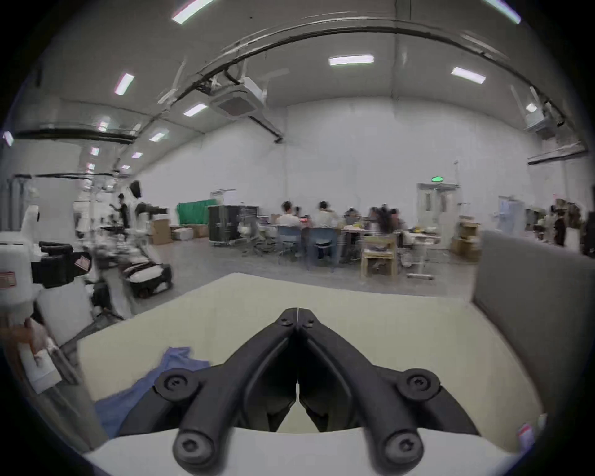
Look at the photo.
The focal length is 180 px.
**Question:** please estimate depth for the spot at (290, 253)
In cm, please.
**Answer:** 450.2 centimetres.

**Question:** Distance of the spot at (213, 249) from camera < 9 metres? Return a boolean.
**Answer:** True

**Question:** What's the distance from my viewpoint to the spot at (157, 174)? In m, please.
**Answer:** 8.727 metres.

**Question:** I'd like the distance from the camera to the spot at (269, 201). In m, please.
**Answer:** 6.720 metres.

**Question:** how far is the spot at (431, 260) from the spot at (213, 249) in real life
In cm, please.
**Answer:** 606.9 centimetres.

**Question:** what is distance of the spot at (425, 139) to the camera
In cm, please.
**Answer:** 432.0 centimetres.

